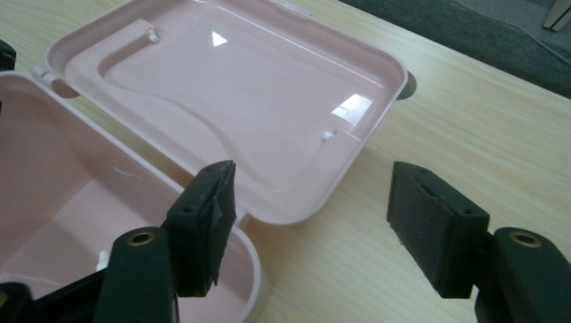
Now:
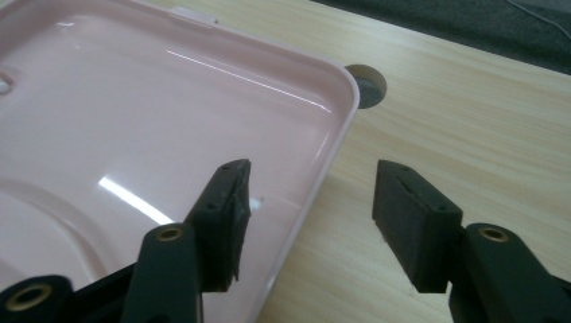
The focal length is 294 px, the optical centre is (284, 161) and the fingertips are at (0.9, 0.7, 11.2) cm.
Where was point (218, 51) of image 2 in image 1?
[306, 34]
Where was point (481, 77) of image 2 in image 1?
[493, 88]
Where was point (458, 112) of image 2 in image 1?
[471, 113]
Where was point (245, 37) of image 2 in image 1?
[330, 25]
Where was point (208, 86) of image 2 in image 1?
[294, 56]
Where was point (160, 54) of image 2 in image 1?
[263, 32]
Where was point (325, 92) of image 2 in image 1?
[382, 74]
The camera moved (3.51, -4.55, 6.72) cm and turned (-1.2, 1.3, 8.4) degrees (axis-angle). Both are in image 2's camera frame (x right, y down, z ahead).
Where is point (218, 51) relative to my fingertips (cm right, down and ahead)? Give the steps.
In image 1: (306, 34)
Lens distortion: small
With the camera's turn undone = (306, 34) rotated by (1.2, -1.3, -8.4) degrees = (280, 25)
Disparity in x = 280 - 218 = 62 px
Pixels from centre = 280 - 284 = -4 px
Depth = (focal length · move right - pixels from centre · move ahead) / disparity = (294 · 3.51 - (-4) · 6.72) / 62 = (1031.94 - (-26.88)) / 62 = 1058.82 / 62 = 17.1 cm
Right of the camera = (x - centre x) · depth / focal length = (218 - 284) · 17.1 / 294 = -3.8 cm
Down from the camera = (y - centre y) · depth / focal length = (51 - 161) · 17.1 / 294 = -6.4 cm
Offset = (right, down, depth) - fingertips = (-3.8, -6.4, 17.1) - (0.9, 0.7, 11.2) = (-4.7, -7.1, 5.9) cm
Would closing now pinch that exact spot? no
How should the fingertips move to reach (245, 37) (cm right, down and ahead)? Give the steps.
In image 1: (330, 25)
Lens distortion: small
With the camera's turn undone = (330, 25) rotated by (1.2, -1.3, -8.4) degrees = (303, 13)
Disparity in x = 303 - 245 = 58 px
Pixels from centre = 303 - 284 = 19 px
Depth = (focal length · move right - pixels from centre · move ahead) / disparity = (294 · 3.51 - 19 · 6.72) / 58 = (1031.94 - 127.68) / 58 = 904.26 / 58 = 15.6 cm
Right of the camera = (x - centre x) · depth / focal length = (245 - 284) · 15.6 / 294 = -2.1 cm
Down from the camera = (y - centre y) · depth / focal length = (37 - 161) · 15.6 / 294 = -6.6 cm
Offset = (right, down, depth) - fingertips = (-2.1, -6.6, 15.6) - (0.9, 0.7, 11.2) = (-3.0, -7.3, 4.4) cm
Would closing now pinch that exact spot? no
